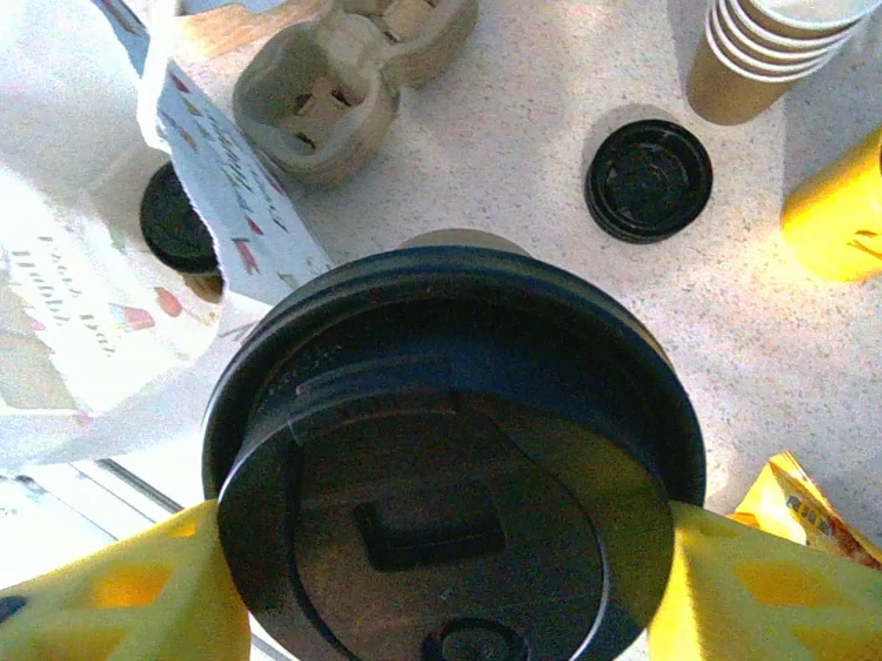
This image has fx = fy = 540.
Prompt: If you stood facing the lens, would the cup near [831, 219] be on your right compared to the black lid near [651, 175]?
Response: no

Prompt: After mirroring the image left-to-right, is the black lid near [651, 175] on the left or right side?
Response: left

